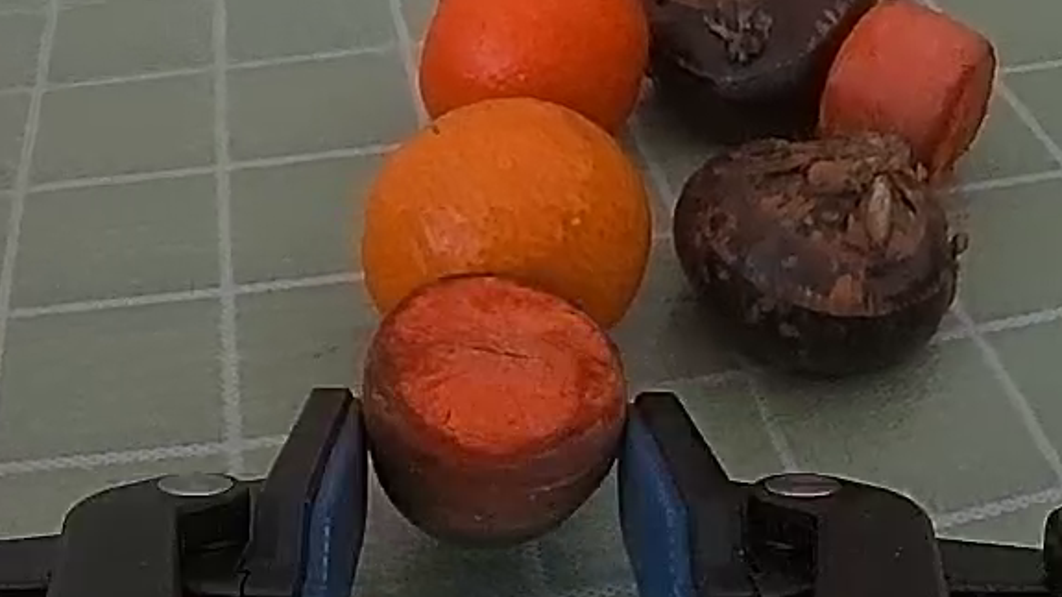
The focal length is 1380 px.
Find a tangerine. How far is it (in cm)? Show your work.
Position in the image: (532, 13)
Opposite edges: (431, 16), (648, 37)
Size in pixels = √((648 − 431)² + (37 − 16)²) = 218 px
Actual size ≈ 3.6 cm
Distance = focal length × actual size ÷ size in pixels = 1380 × 3.6 ÷ 218 = 22.8 cm
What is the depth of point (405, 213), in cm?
18.1
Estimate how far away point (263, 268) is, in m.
0.218
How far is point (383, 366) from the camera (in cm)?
14.4
